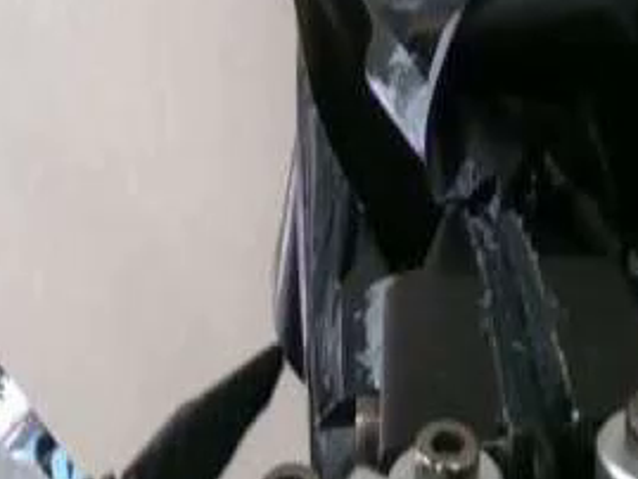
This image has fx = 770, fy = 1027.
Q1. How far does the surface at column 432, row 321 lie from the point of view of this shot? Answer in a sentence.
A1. The camera is separated from the surface at column 432, row 321 by 11.6 centimetres.

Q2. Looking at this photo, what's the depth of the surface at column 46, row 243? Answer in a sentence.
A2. The surface at column 46, row 243 lies at roughly 59.1 centimetres from the camera.

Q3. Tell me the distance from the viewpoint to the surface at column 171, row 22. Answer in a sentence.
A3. Seen from the camera, the surface at column 171, row 22 lies at a depth of 41.0 centimetres.

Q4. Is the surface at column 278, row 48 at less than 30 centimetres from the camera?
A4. No

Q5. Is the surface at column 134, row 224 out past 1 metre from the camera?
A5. No

